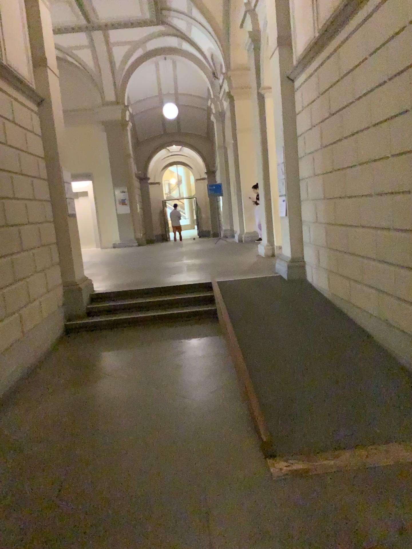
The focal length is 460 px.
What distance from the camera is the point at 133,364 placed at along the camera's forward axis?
451cm

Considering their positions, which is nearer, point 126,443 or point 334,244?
point 126,443

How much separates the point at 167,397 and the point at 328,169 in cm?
296

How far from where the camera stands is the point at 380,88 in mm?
3557

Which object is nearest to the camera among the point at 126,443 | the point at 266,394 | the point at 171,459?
the point at 171,459

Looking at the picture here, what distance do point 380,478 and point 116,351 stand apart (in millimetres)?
3213

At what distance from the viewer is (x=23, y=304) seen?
4656 mm

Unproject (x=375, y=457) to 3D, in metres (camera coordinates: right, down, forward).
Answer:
(0.95, 1.03, 2.56)

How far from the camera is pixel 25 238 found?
4.83 meters

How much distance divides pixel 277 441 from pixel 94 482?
1.09 meters

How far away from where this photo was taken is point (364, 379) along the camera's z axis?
344 centimetres

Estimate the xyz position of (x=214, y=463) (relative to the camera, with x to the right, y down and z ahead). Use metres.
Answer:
(0.05, 1.11, 2.66)

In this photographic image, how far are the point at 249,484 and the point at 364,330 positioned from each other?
2.37 metres

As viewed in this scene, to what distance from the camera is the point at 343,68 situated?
4.30 m

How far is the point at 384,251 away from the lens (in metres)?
3.79

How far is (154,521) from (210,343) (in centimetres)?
277

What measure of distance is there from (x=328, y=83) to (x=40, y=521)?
15.0 feet

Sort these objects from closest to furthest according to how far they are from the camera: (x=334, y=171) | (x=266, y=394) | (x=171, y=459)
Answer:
(x=171, y=459), (x=266, y=394), (x=334, y=171)

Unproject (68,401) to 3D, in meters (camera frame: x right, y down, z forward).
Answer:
(-1.14, 1.06, 3.77)

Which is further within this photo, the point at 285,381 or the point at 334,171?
the point at 334,171

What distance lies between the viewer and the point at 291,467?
2523mm

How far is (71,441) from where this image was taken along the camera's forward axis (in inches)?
121

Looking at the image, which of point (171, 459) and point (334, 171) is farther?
point (334, 171)
